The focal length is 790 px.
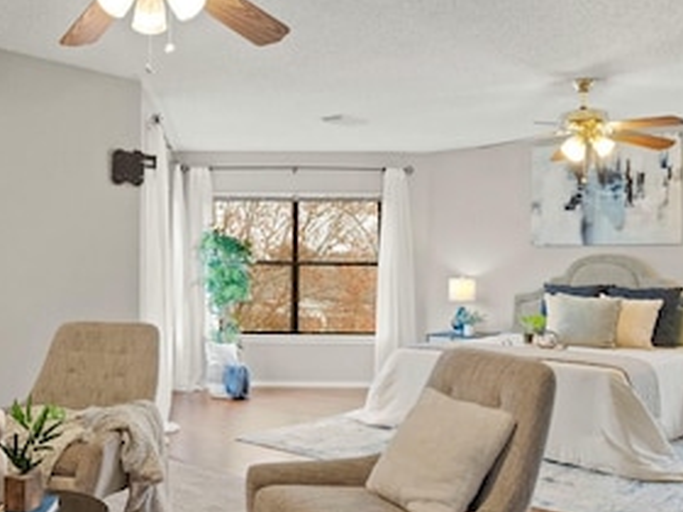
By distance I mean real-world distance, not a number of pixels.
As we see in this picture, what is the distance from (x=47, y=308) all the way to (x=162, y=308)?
1.85 meters

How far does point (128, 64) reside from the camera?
476 cm

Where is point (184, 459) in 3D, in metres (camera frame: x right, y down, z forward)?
(-1.01, 1.30, 4.89)

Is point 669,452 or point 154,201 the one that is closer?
point 669,452

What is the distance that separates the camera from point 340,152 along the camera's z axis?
8.34 metres

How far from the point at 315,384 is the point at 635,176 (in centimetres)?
357

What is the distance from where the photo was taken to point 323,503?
2565 mm

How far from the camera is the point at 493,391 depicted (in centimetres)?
267

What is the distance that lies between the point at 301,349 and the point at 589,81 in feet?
13.8

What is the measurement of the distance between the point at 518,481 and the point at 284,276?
6152mm

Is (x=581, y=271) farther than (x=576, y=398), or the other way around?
(x=581, y=271)

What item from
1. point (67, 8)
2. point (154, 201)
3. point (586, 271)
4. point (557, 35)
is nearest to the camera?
point (67, 8)

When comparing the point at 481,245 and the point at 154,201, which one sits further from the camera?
the point at 481,245

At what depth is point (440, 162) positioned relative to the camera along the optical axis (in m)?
8.40

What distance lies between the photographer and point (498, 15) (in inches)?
159

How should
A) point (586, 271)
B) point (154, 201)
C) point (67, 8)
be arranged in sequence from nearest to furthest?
1. point (67, 8)
2. point (154, 201)
3. point (586, 271)

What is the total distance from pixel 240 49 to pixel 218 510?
2537 mm

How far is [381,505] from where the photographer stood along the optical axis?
2606 mm

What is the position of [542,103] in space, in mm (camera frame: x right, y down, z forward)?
(1437, -1112, 6127)

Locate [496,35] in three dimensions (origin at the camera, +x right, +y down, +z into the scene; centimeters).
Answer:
(79, -116, 437)

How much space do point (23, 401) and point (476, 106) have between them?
391cm

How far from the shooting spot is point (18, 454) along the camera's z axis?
235 cm

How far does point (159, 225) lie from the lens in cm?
619
